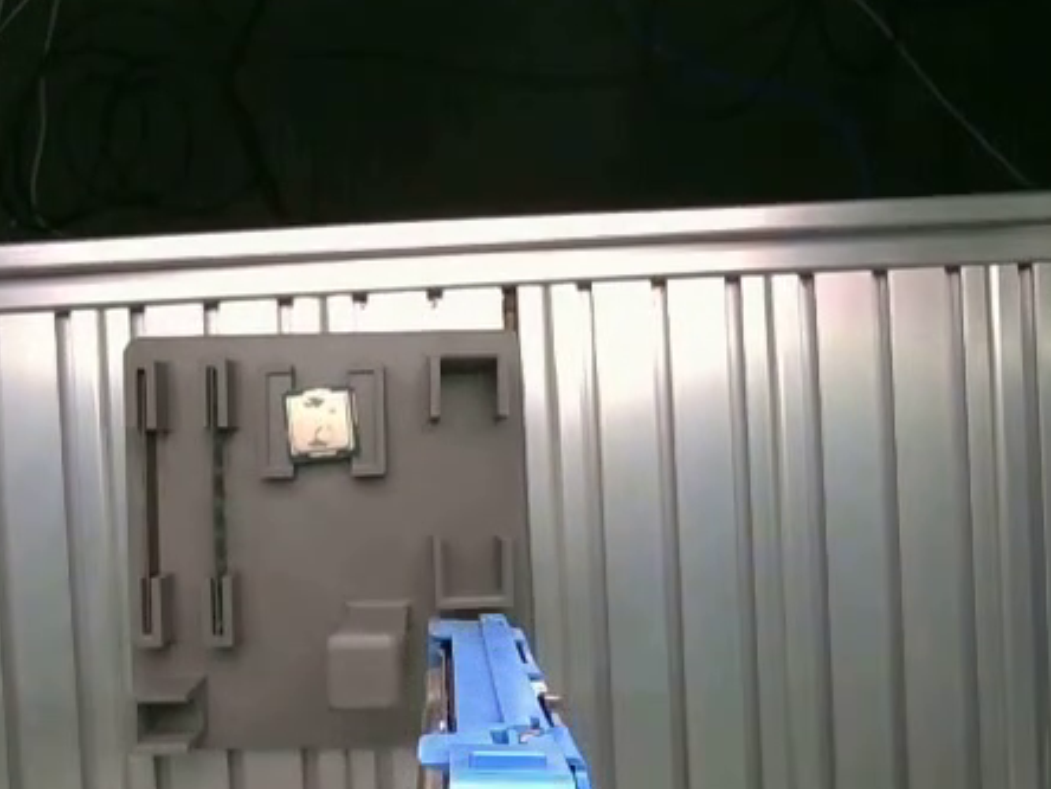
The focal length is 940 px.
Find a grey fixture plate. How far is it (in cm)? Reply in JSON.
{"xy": [396, 536], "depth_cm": 49.4}
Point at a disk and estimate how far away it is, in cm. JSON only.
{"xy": [486, 688], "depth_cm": 18.1}
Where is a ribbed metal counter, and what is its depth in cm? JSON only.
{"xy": [820, 607], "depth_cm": 50.4}
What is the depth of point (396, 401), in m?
0.49
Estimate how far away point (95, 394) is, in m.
0.50
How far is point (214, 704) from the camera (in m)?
0.50
